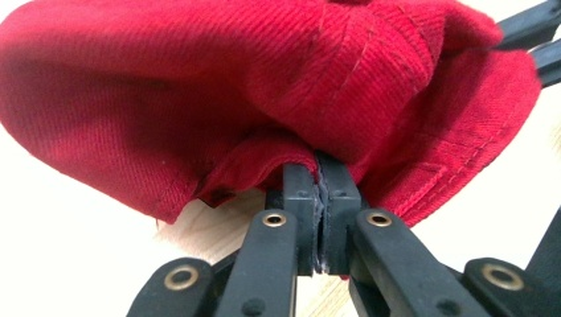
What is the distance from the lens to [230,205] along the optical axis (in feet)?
0.50

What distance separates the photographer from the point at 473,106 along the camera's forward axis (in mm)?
111

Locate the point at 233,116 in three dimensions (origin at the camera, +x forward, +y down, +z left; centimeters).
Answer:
(9.9, -1.4, 1.6)

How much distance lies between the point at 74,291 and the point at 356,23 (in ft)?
0.51

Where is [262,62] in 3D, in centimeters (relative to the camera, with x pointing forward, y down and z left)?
(7.2, -2.4, 0.5)

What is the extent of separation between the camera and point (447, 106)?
0.388 feet

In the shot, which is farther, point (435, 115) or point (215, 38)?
point (435, 115)

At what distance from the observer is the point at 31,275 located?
130 millimetres

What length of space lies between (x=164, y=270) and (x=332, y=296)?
98mm

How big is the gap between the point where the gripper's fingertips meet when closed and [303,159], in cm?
1.7

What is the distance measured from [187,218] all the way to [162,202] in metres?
0.04

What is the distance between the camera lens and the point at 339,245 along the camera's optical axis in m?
0.08

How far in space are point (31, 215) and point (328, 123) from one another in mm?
156

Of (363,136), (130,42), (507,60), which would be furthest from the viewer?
(507,60)

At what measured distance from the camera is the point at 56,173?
15.6 centimetres

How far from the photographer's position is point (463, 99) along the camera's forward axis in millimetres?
115

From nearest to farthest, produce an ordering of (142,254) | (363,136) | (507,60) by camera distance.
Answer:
1. (363,136)
2. (507,60)
3. (142,254)

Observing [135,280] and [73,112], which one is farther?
[135,280]

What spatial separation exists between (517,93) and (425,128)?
3.6 cm

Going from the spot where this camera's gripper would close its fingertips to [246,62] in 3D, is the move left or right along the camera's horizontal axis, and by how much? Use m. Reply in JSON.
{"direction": "left", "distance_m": 0.018}

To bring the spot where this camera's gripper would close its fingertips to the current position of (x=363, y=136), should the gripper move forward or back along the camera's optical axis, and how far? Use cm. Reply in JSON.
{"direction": "back", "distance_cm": 2.2}

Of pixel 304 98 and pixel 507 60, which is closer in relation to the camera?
pixel 304 98

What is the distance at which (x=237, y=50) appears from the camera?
70 mm

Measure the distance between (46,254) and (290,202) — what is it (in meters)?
0.13

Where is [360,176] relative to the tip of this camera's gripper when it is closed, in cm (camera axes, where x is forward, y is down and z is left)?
(0.1, 0.5, -2.1)

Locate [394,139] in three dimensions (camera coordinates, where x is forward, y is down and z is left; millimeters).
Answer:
(110, -7, -44)

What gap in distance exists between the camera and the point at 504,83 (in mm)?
109
